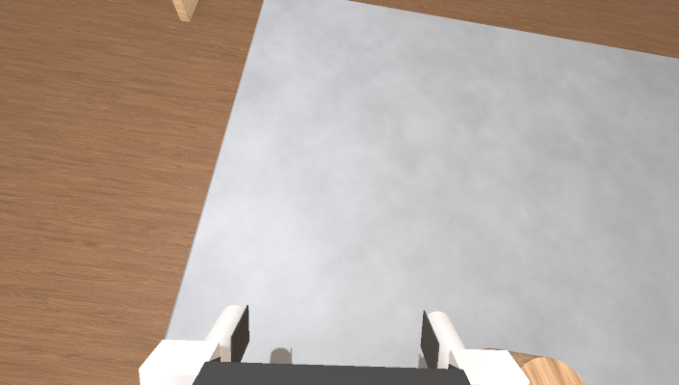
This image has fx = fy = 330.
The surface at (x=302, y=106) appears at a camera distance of 353 mm.
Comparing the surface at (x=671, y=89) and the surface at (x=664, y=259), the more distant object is the surface at (x=671, y=89).
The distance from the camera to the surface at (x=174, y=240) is 1013 mm.
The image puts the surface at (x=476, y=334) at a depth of 290 mm.
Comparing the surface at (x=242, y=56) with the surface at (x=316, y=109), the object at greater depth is the surface at (x=242, y=56).
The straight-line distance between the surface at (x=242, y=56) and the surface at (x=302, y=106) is 1097 mm.
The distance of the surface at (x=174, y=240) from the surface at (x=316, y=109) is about 855 mm.
